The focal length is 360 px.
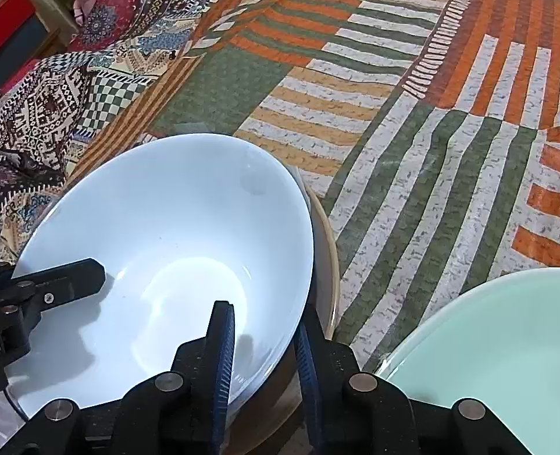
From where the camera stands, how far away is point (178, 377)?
76 millimetres

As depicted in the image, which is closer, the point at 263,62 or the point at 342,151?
the point at 342,151

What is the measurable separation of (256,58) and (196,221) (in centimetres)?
17.0

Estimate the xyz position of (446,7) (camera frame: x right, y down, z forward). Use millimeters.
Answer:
(153, -195, 253)

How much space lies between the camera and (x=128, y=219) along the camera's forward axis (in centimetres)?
17.9

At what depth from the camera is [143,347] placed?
16.0cm

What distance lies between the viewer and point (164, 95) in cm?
32.2

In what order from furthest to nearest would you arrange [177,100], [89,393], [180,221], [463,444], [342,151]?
1. [177,100]
2. [342,151]
3. [180,221]
4. [89,393]
5. [463,444]

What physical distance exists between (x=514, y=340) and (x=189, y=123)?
0.801ft

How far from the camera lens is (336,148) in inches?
8.35

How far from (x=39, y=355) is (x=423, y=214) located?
0.666 ft

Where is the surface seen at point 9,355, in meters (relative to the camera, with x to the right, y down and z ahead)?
(-0.092, 0.044, 0.092)

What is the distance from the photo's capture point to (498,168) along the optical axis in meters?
0.159

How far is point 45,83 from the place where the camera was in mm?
554

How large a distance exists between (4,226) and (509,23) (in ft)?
2.202

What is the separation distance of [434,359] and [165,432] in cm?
10.5

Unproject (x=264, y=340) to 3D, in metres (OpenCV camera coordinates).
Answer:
(-0.006, 0.045, 0.138)

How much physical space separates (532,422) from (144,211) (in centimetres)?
21.6

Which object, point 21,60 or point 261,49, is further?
point 21,60

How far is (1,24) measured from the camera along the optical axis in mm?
603

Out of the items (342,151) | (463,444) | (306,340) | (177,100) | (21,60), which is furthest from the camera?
(21,60)

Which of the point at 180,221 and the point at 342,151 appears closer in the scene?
the point at 180,221

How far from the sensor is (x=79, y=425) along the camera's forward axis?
0.061 m
